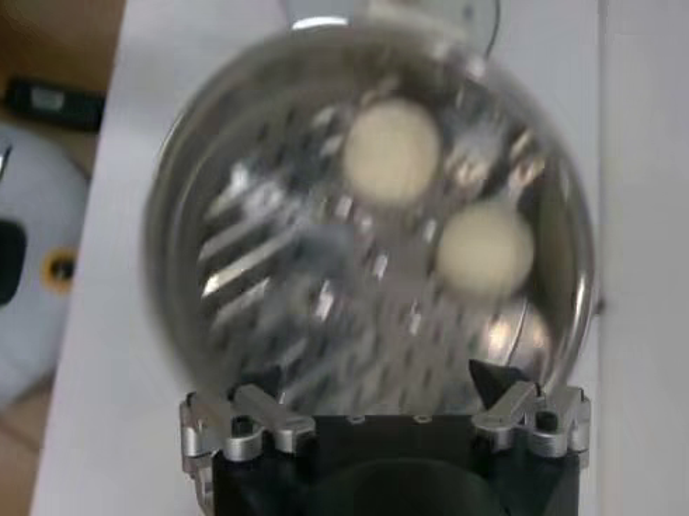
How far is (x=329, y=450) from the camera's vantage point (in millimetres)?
146

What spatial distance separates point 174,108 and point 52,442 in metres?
0.350

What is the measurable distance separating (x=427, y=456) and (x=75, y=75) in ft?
4.376

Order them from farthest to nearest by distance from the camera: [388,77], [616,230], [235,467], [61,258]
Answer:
[61,258]
[616,230]
[388,77]
[235,467]

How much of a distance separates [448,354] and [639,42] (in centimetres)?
50.2

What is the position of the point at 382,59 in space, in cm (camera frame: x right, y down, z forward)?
(2.7, -14.2, 33.1)

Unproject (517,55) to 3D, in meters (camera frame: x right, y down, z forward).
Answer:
(0.225, -0.264, 0.597)

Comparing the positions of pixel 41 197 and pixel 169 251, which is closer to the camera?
pixel 169 251

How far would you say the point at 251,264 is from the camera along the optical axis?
34.4cm

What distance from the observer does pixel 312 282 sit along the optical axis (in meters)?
0.350

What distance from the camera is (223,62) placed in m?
0.519

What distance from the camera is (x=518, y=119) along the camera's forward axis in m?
0.340

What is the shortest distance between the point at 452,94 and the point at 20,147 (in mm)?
920

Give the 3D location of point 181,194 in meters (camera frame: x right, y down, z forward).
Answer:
(-0.114, -0.045, 0.329)

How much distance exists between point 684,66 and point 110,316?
0.676m

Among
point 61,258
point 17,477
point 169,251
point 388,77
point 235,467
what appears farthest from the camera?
point 17,477

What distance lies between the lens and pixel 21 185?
907 millimetres

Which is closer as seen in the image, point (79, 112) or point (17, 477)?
point (17, 477)

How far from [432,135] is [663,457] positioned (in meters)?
0.422

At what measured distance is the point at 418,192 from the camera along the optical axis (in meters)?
0.357

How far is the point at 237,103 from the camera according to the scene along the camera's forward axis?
0.328 metres

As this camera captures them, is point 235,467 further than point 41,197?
No

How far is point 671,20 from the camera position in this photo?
0.532m
